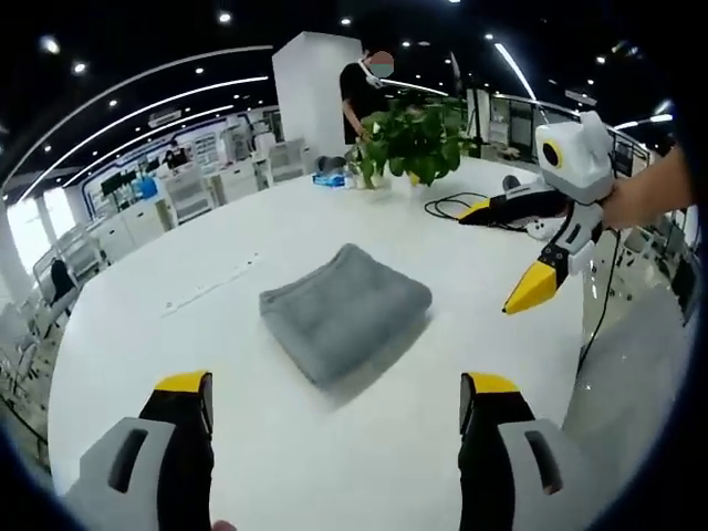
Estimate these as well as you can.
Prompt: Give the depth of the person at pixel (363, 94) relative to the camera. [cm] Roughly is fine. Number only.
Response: 130

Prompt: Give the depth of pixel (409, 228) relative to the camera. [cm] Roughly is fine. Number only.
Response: 54

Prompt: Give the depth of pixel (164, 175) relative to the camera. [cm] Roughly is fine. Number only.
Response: 221

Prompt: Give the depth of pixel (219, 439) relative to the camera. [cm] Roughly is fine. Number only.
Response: 18

